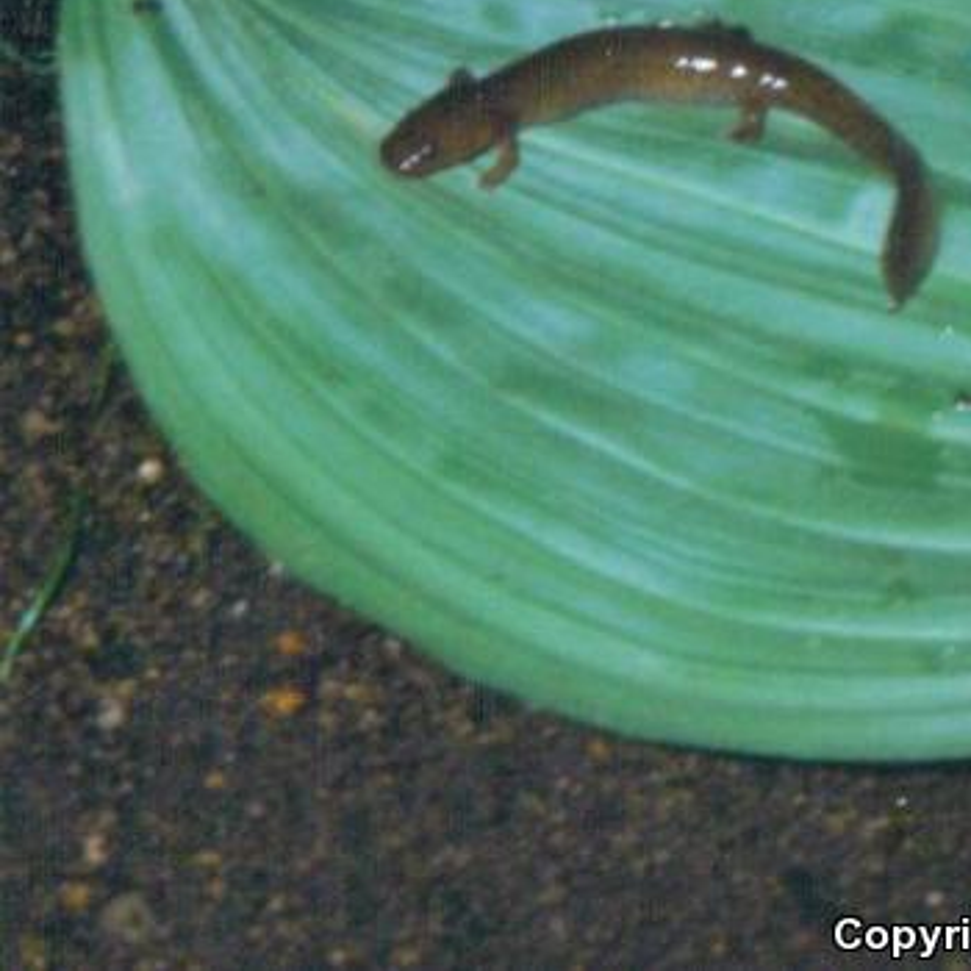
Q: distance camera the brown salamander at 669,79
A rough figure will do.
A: about 52 centimeters
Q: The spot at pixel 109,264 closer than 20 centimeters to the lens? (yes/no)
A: no
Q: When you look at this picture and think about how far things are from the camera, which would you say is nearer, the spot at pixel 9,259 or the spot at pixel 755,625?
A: the spot at pixel 755,625
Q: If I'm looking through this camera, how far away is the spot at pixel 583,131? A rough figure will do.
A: about 52 centimeters
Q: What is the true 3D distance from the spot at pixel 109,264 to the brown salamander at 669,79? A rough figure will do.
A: about 9 centimeters
